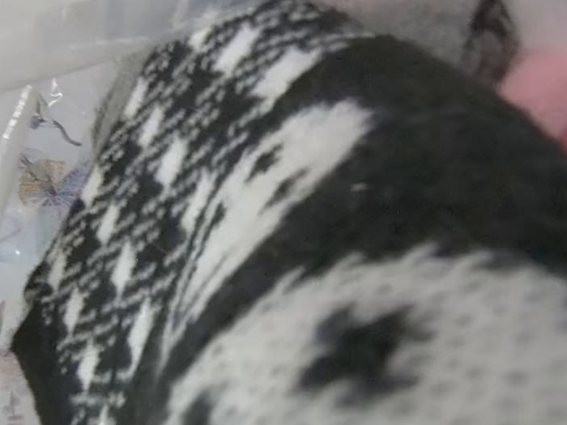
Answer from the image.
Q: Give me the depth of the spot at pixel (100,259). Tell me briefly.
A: The camera is 6.8 inches from the spot at pixel (100,259).
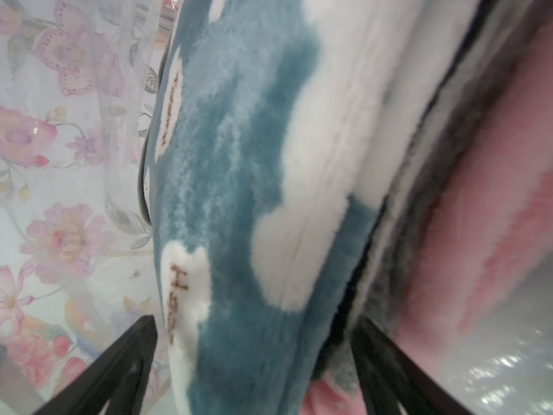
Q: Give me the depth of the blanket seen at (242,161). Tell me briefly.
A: The camera is 2.7 inches from the blanket seen at (242,161).
